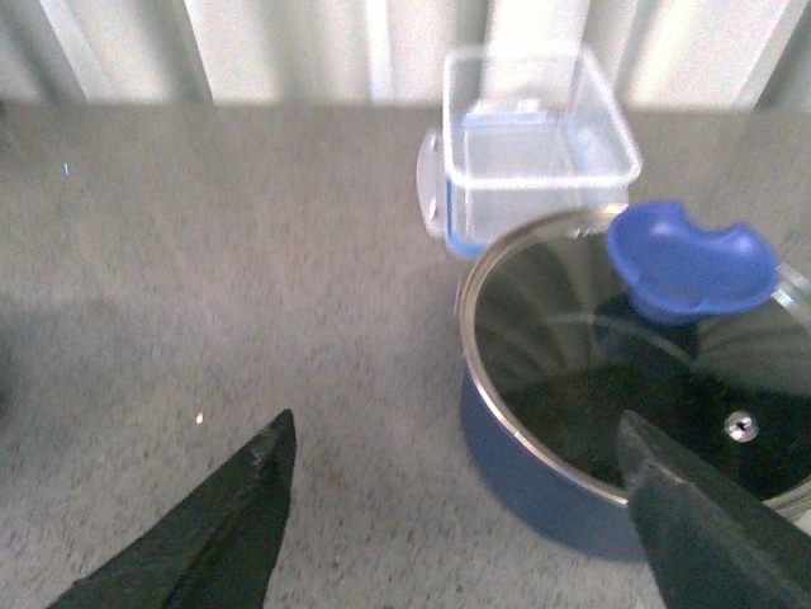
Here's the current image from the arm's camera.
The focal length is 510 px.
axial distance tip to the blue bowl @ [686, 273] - 9.8 cm
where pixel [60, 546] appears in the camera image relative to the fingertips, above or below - Below
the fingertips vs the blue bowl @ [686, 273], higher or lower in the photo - Lower
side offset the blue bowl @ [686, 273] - Right 9.9 cm
